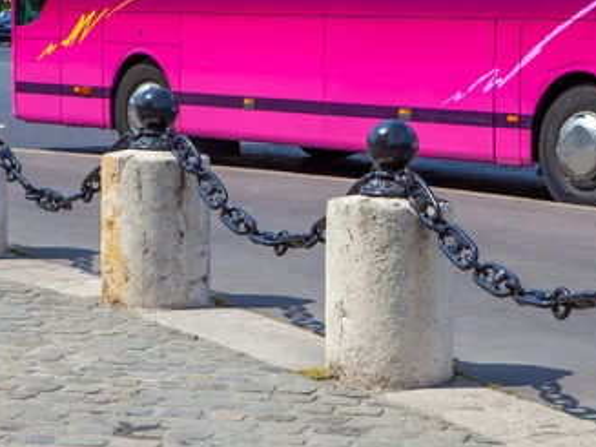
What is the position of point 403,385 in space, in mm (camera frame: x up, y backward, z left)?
(-621, -7321, -405)

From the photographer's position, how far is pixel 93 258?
37.1 feet

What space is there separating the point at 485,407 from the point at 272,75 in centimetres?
1029

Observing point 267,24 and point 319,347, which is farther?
point 267,24

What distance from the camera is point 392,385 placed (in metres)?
7.32

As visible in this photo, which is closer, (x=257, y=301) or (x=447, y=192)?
(x=257, y=301)

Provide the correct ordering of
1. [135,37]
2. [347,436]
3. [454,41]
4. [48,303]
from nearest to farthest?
[347,436], [48,303], [454,41], [135,37]

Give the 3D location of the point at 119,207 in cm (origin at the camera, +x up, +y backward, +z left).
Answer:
(8, -916, 85)

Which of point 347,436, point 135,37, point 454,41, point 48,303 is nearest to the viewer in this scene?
point 347,436

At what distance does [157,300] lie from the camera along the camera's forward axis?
9161 mm

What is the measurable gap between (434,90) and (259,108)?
93.2 inches

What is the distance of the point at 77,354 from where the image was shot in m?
8.05

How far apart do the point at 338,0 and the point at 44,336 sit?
26.4 ft

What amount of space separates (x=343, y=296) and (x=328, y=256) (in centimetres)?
21

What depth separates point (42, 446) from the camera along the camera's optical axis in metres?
6.39

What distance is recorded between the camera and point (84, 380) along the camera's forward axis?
7.51 meters

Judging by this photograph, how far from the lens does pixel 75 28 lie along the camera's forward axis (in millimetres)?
19299

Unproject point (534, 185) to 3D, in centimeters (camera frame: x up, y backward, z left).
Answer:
(34, -1670, -208)

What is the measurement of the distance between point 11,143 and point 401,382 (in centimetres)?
1426

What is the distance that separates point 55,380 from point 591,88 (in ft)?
24.8

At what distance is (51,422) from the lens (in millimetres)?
6757

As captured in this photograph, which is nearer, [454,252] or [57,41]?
[454,252]

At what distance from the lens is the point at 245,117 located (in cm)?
1743
